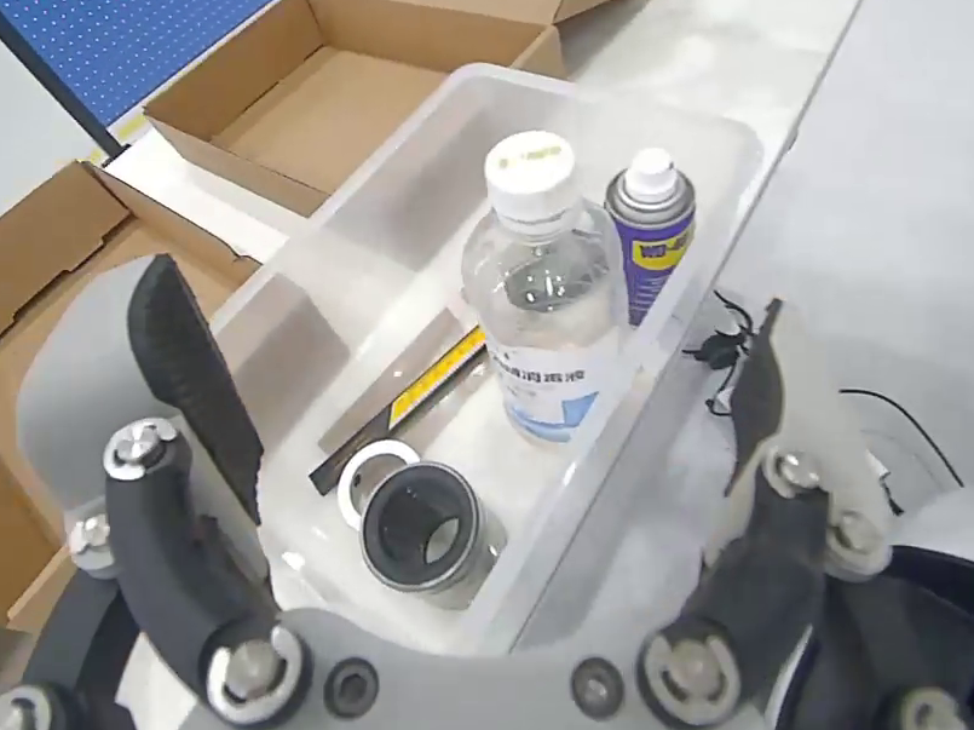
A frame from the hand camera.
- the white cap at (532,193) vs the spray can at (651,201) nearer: The white cap.
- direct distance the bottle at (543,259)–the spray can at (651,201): 96 millimetres.
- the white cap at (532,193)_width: 27 millimetres.
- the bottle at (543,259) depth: 198 millimetres.
